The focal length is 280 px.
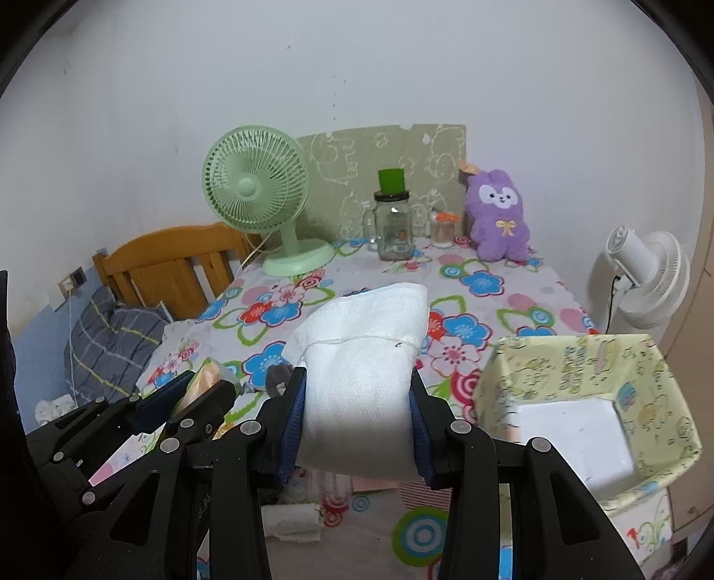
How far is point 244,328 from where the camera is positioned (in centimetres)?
43.5

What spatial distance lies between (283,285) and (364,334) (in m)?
0.452

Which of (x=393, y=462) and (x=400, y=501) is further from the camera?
(x=400, y=501)

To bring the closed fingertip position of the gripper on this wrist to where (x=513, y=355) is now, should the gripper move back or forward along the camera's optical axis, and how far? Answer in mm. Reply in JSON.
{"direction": "forward", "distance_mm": 72}

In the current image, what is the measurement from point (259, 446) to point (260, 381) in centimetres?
28.3

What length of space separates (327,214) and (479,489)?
69.1cm

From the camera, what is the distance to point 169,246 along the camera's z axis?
0.754 metres

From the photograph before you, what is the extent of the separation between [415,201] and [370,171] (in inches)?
5.12

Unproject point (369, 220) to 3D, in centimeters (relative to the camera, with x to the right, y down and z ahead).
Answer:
(3.6, -21.6, 66.9)

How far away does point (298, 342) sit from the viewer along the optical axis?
0.132 m

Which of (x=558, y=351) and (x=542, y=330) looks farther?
(x=542, y=330)

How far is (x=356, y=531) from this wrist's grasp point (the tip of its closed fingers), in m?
0.157

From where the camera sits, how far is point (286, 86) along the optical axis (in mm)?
487

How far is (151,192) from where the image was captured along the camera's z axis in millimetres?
680

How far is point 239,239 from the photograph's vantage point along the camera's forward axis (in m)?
0.702

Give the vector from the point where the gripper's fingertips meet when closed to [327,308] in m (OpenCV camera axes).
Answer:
(-0.014, -0.036, 0.005)

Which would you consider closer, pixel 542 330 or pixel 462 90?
pixel 542 330

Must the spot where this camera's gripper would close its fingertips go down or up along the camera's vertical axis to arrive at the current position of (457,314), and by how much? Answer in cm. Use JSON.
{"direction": "up", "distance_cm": 2.4}

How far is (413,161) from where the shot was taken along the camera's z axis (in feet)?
1.858

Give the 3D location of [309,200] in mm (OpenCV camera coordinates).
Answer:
(-116, -269, 661)

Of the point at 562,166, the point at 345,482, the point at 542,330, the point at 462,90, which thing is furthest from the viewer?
the point at 562,166

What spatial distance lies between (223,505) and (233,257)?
2.724 ft

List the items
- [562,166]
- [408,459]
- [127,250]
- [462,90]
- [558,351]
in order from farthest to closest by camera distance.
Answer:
1. [127,250]
2. [562,166]
3. [462,90]
4. [558,351]
5. [408,459]

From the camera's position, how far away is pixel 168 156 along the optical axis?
607 mm

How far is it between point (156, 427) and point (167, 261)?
35.48 inches

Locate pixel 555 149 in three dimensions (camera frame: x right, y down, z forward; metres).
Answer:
(0.495, -0.388, 0.460)

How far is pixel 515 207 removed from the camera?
48.2cm
